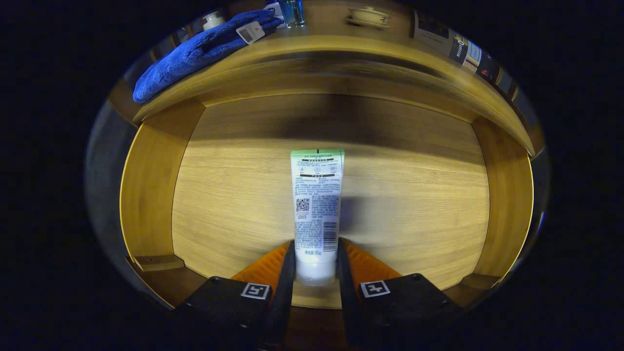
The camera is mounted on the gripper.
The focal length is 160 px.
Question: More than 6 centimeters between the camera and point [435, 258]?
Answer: Yes

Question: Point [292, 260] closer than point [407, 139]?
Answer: Yes

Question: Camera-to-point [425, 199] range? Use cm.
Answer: About 14.1 centimeters from the camera.

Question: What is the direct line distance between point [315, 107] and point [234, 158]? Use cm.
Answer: ~11.2 centimeters

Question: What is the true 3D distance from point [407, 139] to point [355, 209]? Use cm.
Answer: ~10.6 centimeters

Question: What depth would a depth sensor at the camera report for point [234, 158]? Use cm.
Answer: Roughly 16.0 centimeters from the viewpoint.

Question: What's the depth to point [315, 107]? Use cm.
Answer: The camera is 16.3 centimeters from point [315, 107].

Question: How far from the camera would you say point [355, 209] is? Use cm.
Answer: About 14.3 centimeters from the camera.

